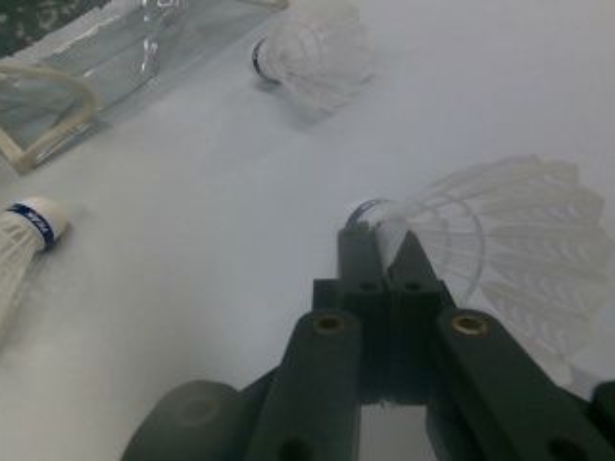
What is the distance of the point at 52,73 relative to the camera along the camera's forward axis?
270 mm

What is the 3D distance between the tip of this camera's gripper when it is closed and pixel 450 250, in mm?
43

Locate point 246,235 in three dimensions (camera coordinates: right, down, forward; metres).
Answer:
(-0.028, 0.002, 0.197)

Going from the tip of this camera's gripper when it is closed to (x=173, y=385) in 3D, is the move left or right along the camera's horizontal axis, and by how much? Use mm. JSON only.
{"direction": "left", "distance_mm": 66}

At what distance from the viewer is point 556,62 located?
0.21 m

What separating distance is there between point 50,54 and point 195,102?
0.25 m

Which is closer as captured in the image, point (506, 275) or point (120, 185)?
point (506, 275)

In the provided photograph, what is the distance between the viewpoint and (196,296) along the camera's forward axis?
18.2 cm

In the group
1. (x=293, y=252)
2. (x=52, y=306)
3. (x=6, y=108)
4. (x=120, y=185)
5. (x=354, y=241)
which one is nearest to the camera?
(x=354, y=241)

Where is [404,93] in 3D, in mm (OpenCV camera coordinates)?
(55, -78, 234)

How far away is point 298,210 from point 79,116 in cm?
19.9

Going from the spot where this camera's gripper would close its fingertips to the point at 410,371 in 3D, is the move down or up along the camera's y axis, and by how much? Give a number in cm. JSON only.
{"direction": "down", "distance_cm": 2.1}

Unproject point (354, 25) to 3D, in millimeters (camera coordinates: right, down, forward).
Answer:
(28, -122, 247)

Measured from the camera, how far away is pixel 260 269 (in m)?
0.18

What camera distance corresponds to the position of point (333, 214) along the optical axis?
0.19 m

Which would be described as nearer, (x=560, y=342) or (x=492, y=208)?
(x=560, y=342)

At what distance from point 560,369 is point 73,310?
0.20 meters

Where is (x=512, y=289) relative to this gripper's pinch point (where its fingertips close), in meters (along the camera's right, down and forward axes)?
(0.047, 0.012, 0.015)

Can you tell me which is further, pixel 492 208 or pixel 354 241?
pixel 492 208

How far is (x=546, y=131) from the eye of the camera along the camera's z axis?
0.605ft

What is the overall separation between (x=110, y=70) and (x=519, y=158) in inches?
13.43

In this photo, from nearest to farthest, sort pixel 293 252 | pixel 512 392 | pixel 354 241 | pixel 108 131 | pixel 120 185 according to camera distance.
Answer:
pixel 512 392 → pixel 354 241 → pixel 293 252 → pixel 120 185 → pixel 108 131

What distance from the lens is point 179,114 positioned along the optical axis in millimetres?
290

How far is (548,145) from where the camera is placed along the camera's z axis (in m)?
0.18

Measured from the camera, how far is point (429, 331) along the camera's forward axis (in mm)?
76

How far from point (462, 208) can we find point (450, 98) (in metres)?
0.10

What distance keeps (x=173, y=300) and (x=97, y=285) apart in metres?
0.05
